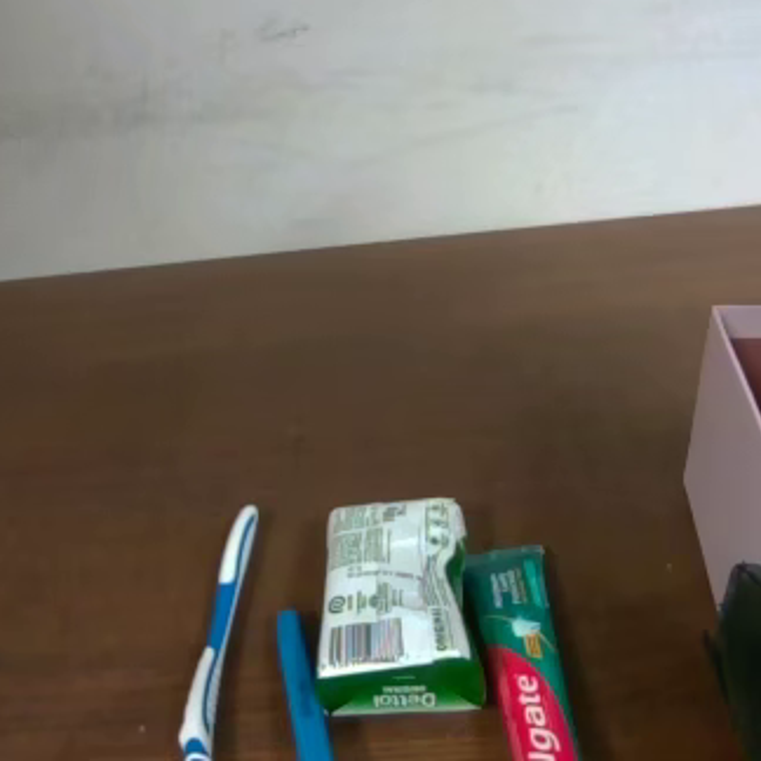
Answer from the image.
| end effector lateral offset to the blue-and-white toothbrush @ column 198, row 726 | 5.2 cm left |
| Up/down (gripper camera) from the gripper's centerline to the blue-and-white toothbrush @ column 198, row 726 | down |
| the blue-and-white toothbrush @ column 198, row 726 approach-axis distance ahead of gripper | 10.1 cm |
